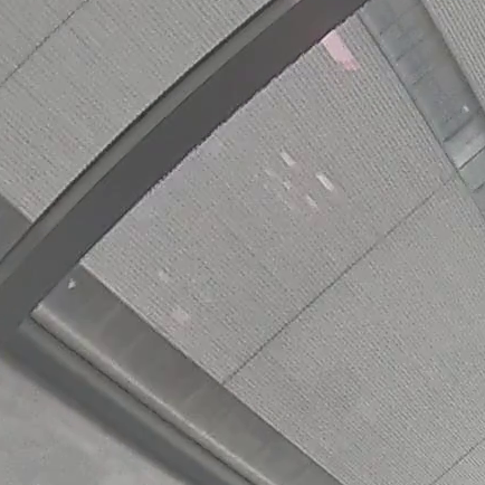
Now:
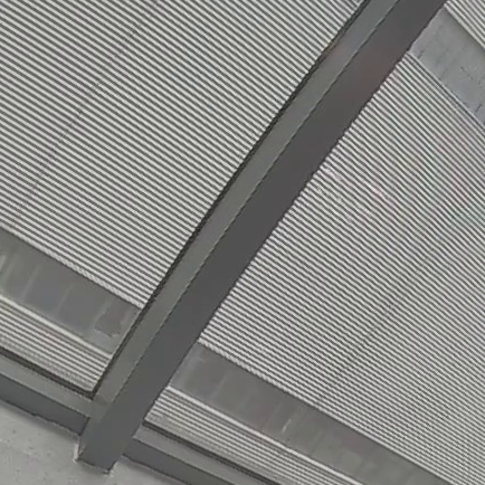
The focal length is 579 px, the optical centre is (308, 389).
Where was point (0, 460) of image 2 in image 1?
out of view
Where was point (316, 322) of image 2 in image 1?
[242, 248]
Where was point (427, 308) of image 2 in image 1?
[360, 262]
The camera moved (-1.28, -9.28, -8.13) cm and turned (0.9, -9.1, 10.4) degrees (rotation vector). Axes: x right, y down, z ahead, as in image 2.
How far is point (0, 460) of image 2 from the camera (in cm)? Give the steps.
Match in image 1: out of view, so can't triangulate
Estimated depth ≈ 80.1 cm
